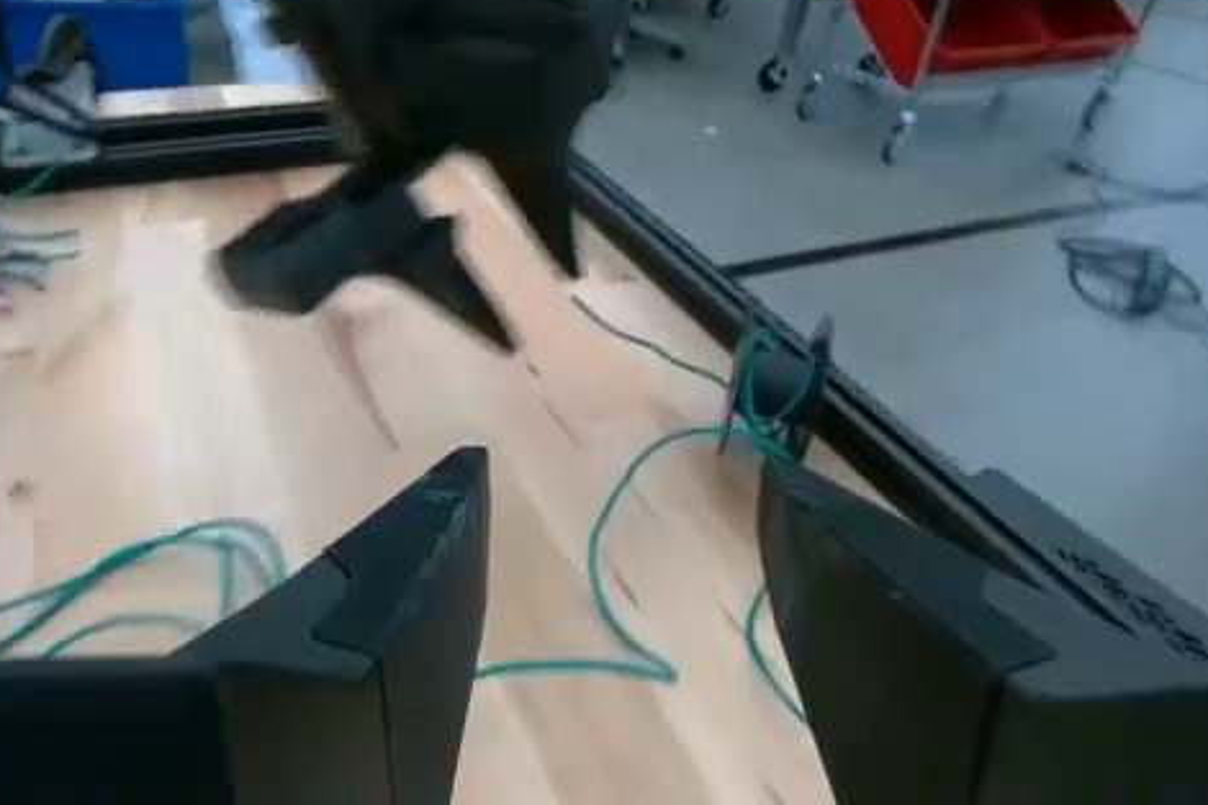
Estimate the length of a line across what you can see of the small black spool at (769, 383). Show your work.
Actual span ~ 4.0 cm
Endpoints: (731, 378), (823, 391)
Span in the image = sqrt((823 - 731)**2 + (391 - 378)**2) = 93 px
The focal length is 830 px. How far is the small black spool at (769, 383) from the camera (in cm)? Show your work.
Distance from the camera = focal length * actual span / span in the image = 830 * 4.0 / 93 = 35.7 cm
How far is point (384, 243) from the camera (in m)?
0.267
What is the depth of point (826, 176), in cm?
263.5
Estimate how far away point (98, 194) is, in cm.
51.5
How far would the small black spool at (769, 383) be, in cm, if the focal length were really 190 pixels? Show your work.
Distance from the camera = focal length * actual span / span in the image = 190 * 4.0 / 93 = 8.2 cm
